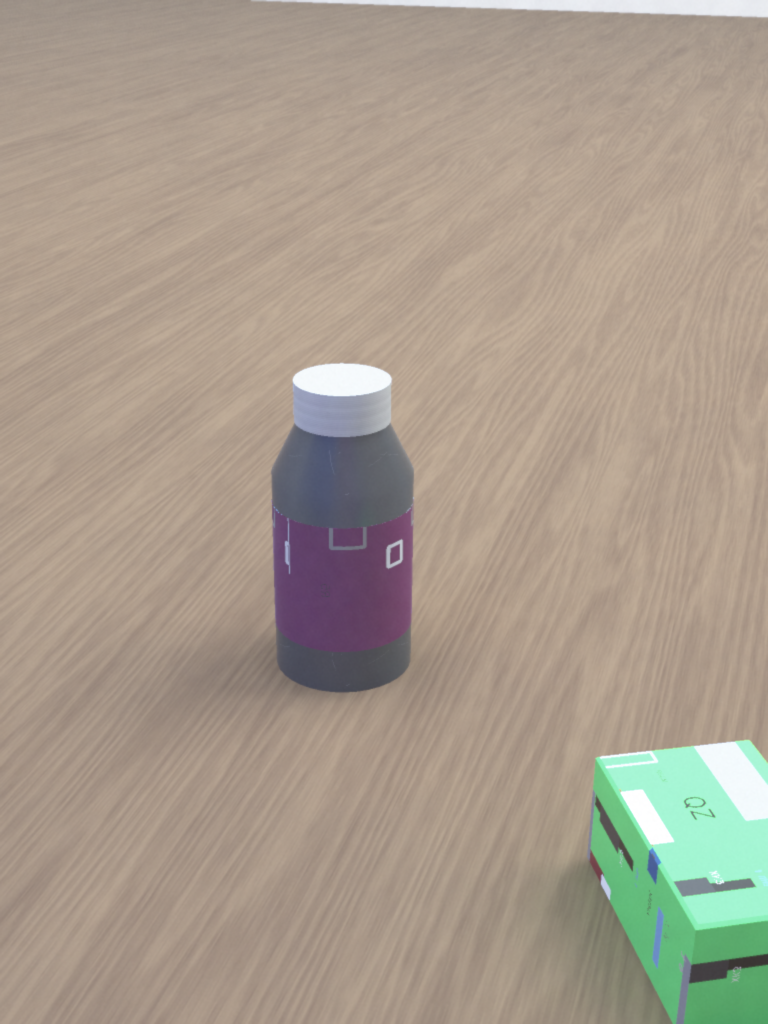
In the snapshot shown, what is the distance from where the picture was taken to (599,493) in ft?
1.92

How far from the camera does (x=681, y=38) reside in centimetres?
234.0

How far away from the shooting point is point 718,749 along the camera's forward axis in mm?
353

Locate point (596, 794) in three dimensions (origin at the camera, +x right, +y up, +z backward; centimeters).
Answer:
(5.5, -7.3, -35.2)

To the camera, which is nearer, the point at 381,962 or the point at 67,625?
the point at 381,962

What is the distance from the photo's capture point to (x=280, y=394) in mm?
694

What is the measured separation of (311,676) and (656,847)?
15.1cm

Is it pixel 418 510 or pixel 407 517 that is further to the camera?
pixel 418 510

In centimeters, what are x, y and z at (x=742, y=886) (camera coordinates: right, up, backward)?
(8.0, -8.3, -30.5)

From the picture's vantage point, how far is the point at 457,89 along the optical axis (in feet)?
5.69

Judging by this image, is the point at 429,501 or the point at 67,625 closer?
the point at 67,625

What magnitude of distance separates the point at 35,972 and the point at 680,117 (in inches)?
54.96

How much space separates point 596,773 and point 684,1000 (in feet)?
0.21

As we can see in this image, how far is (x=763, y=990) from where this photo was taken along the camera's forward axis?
12.00 inches

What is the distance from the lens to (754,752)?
0.35 meters

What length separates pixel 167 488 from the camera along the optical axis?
58.5 centimetres

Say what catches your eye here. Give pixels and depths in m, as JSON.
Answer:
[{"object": "bottle", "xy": [342, 534], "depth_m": 0.415}]

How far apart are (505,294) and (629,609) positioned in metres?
0.41
